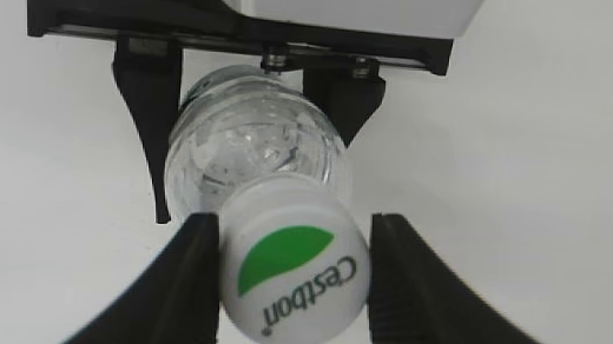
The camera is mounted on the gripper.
Measured at the fingertips, my distance to the green leaf logo at (279, 253) is 0.5 inches.
